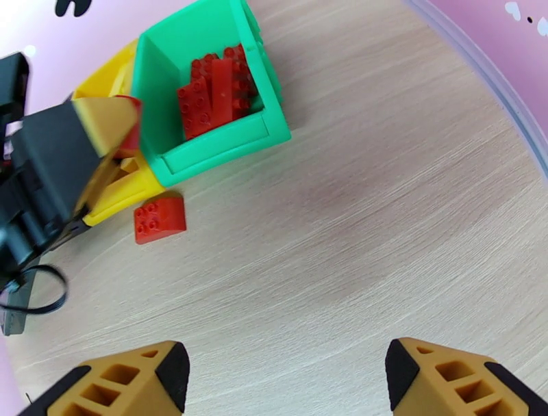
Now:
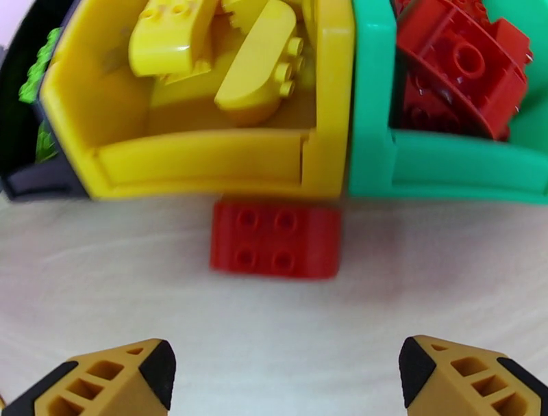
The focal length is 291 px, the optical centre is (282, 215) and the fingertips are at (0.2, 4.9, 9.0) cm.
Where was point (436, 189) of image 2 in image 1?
[194, 168]
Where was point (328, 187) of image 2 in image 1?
[156, 187]
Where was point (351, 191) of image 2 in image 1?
[163, 185]
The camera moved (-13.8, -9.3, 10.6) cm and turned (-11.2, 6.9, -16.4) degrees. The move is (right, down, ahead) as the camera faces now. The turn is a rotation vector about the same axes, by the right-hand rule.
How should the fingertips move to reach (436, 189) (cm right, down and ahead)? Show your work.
Same point in image 1: (194, 168)
Lens distortion: too large to triangulate
Depth by eye ≈ 9.9 cm
Right of the camera ≈ 5.9 cm
Down from the camera ≈ -1.0 cm
Offset = (right, down, depth) − fingertips = (5.9, -1.0, 9.9) − (0.2, 4.9, 9.0) = (5.7, -5.9, 0.9) cm
Is that point where the fingertips would close? no
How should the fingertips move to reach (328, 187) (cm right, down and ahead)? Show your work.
Same point in image 1: (156, 187)
Lens distortion: too large to triangulate
Depth by eye ≈ 10.6 cm
Right of the camera = (x − centre x) × depth / focal length = (328 − 282) × 10.6 / 291 = 1.7 cm
Down from the camera = (y − centre y) × depth / focal length = (187 − 215) × 10.6 / 291 = -1.0 cm
Offset = (right, down, depth) − fingertips = (1.7, -1.0, 10.6) − (0.2, 4.9, 9.0) = (1.5, -5.9, 1.6) cm
Is that point where the fingertips would close? no
